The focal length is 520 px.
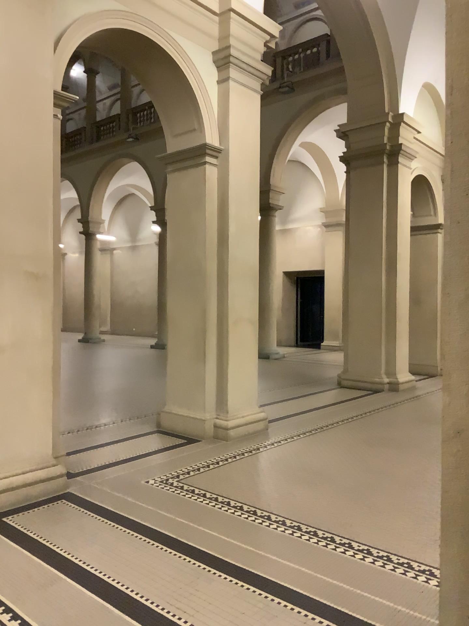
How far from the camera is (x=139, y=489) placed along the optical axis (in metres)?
4.09

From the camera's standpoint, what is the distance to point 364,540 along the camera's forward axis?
322 centimetres

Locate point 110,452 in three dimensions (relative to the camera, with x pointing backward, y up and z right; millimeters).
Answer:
(-4949, -1388, -1174)

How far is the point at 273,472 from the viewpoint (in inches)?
177

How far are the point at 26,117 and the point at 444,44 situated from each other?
3.27 meters

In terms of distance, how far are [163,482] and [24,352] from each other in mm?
1518

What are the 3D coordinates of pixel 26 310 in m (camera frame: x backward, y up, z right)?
(-3.93, -0.03, -1.56)

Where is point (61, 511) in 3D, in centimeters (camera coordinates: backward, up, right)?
(-365, -144, -121)

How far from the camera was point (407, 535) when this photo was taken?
328cm

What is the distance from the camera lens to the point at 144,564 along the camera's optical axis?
2936 millimetres

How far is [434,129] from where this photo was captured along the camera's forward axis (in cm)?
165

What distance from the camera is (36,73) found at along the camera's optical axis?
13.1ft

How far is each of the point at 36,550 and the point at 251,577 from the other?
1307 mm

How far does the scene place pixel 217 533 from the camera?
334cm

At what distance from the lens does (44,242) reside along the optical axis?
398 cm

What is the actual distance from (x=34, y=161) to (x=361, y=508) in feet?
11.6
